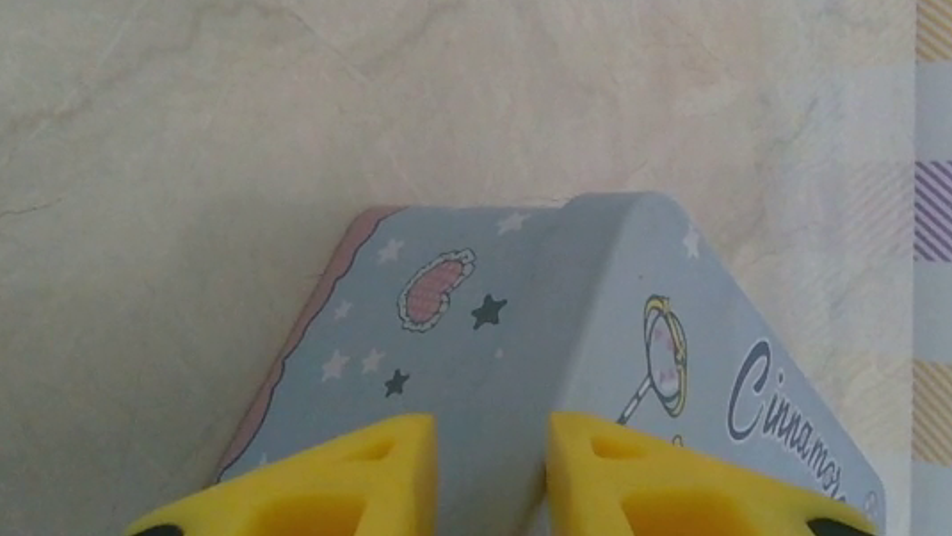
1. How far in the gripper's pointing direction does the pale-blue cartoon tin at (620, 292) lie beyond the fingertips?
It's 0.6 inches.
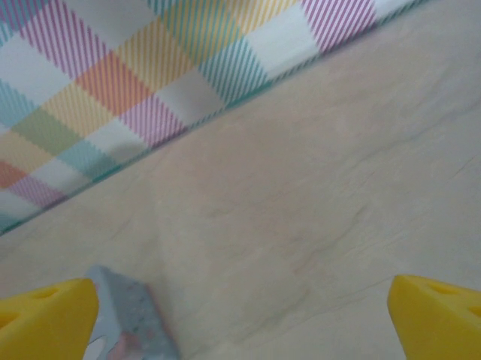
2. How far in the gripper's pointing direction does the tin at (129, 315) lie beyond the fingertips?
It's 5.3 inches.
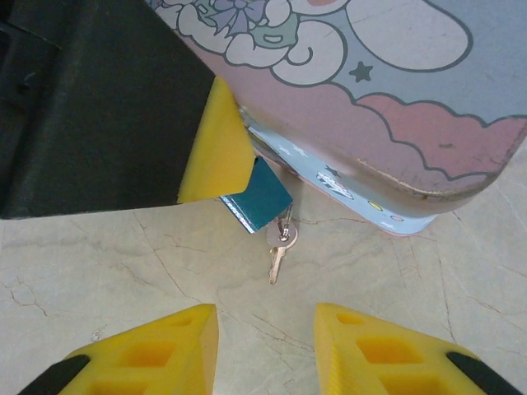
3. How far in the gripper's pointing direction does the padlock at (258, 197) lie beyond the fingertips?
It's 2.0 inches.
